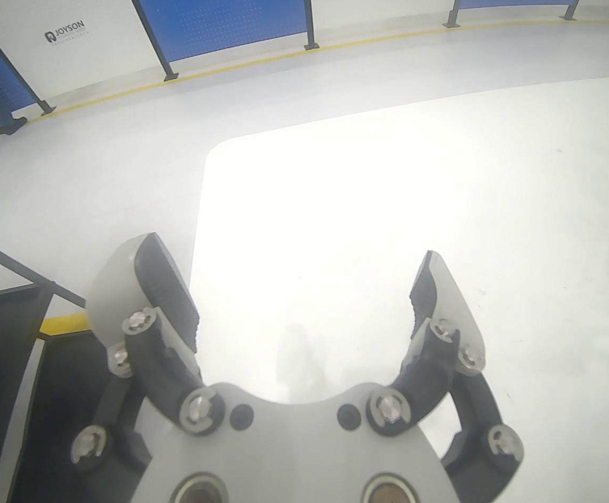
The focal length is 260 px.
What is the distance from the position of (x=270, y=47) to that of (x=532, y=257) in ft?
9.899

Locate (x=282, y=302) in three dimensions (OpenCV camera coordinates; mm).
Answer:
(-23, 52, 264)

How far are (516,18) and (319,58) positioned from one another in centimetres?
218.5

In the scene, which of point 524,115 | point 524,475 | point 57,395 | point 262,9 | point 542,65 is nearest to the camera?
point 524,475

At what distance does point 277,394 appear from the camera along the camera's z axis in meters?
0.218

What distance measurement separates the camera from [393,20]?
2.332m

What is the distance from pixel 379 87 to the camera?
1.856 m

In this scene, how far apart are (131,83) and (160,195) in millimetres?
1881

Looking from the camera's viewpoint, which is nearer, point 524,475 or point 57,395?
point 524,475

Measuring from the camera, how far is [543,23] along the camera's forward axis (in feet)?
7.312

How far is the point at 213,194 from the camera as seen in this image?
36.4cm

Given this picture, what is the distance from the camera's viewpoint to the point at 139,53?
223.7cm

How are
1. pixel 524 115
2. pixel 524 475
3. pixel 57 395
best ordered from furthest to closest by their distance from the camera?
1. pixel 57 395
2. pixel 524 115
3. pixel 524 475

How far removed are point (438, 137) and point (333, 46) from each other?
274.0 centimetres

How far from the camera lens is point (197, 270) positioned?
29.7cm

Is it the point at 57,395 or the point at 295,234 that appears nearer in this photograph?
the point at 295,234

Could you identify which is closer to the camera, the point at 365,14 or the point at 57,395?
the point at 57,395

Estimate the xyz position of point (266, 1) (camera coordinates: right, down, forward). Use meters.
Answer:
(-0.341, -2.243, 2.077)

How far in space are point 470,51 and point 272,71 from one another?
173.7 cm

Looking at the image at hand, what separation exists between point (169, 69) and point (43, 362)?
2722mm

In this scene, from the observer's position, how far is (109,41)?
2.098 meters

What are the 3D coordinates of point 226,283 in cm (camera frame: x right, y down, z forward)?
(-8.7, 3.5, 28.4)

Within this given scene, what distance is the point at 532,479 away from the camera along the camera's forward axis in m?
0.164
